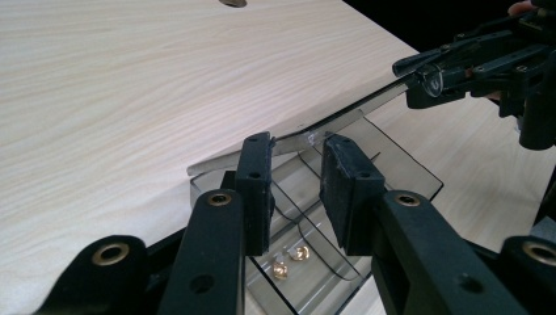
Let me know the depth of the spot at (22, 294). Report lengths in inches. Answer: about 6.6 inches
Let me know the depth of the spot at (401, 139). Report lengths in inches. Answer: about 13.8 inches
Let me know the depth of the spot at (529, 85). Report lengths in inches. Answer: about 7.4 inches
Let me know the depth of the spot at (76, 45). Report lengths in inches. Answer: about 12.1 inches
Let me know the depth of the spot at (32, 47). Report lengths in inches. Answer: about 11.4 inches
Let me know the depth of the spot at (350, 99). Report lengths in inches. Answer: about 14.8 inches
